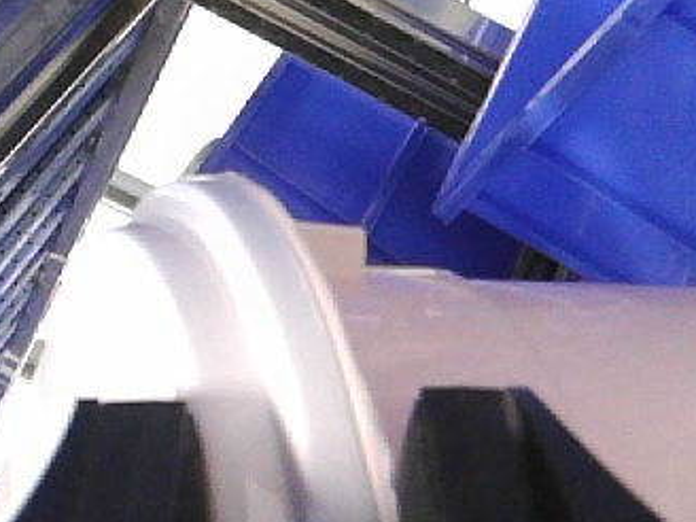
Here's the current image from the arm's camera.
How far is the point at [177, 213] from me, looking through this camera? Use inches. It's roughly 5.2 in from the lens.
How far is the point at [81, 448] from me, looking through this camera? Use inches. It's roughly 4.0 in from the lens.
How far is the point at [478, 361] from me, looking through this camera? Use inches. It's roughly 5.5 in from the lens.
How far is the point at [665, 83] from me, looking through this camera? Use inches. It's roughly 21.9 in from the lens.
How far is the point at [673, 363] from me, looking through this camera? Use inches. It's roughly 5.9 in from the lens.
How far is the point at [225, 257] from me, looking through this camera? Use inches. It's roughly 4.7 in from the lens.
